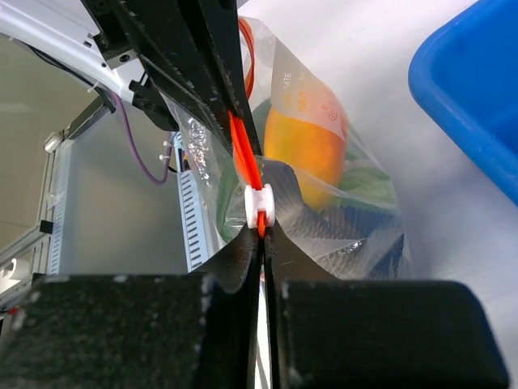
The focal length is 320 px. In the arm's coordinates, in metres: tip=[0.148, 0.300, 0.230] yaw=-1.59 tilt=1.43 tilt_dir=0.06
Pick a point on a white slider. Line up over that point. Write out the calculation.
White slider: pixel (261, 206)
Where the gripper would land: (371, 306)
Error right in the image ≈ 0.011 m, ignoring height (the point only appears left of the landing spot because of the viewpoint)
Error up in the image ≈ 0.002 m
Image right, in the arm's axes = (cos(yaw), sin(yaw)) = (cos(-1.59), sin(-1.59)) = (-0.019, -1.000)
Image up, in the arm's axes = (-sin(yaw), cos(yaw)) = (1.000, -0.019)
Move = error right · image right + error up · image up = 0.011 · (-0.019, -1.000) + 0.002 · (1.000, -0.019) = (0.002, -0.011) m
Target = tip + move = (0.148, 0.300) + (0.002, -0.011) = (0.150, 0.289) m
Length of the move = √(0.002² + (-0.011)²) = 0.011 m
Already lined up (within 0.02 m)? 0.011 < 0.02, so yes
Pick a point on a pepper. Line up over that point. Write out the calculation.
Pepper: pixel (303, 145)
Where the gripper would land: (371, 306)
Error right in the image ≈ 0.012 m, ignoring height (the point only appears left of the landing spot because of the viewpoint)
Error up in the image ≈ 0.070 m
Image right, in the arm's axes = (cos(yaw), sin(yaw)) = (cos(-1.59), sin(-1.59)) = (-0.019, -1.000)
Image up, in the arm's axes = (-sin(yaw), cos(yaw)) = (1.000, -0.019)
Move = error right · image right + error up · image up = 0.012 · (-0.019, -1.000) + 0.070 · (1.000, -0.019) = (0.070, -0.013) m
Target = tip + move = (0.148, 0.300) + (0.070, -0.013) = (0.218, 0.287) m
Length of the move = √(0.070² + (-0.013)²) = 0.071 m
Already lined up (within 0.02 m)? 0.071 ≥ 0.02, so no
